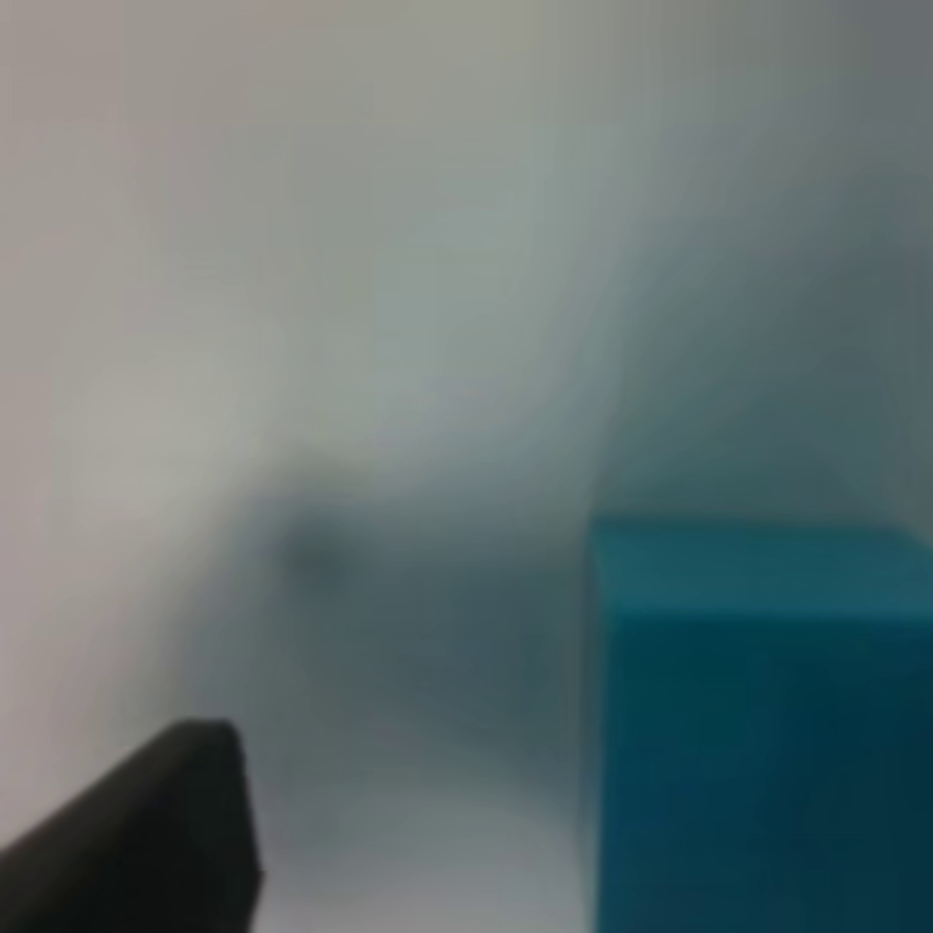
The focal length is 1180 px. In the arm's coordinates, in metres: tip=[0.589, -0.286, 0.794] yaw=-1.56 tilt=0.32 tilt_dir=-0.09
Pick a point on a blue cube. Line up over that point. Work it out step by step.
Blue cube: at (805, 718)
Spot straight below the gripper: (650, 763)
Gap right in the picture ≈ 0.014 m
Gap up in the picture ≈ 0.007 m
Picture right, in the arm's axes = (cos(yaw), sin(yaw)) = (cos(-1.56), sin(-1.56)) = (0.011, -1.000)
Picture up, in the arm's axes = (-sin(yaw), cos(yaw)) = (1.000, 0.011)
Move = gap right × picture right + gap up × picture up = 0.014 × (0.011, -1.000) + 0.007 × (1.000, 0.011) = (0.007, -0.014) m
New position = tip + move = (0.589, -0.286) + (0.007, -0.014) = (0.596, -0.300) m
Length of the move = √(0.007² + (-0.014)²) = 0.016 m
Lined up before moving (within 0.02 m)? 0.016 < 0.02, so yes
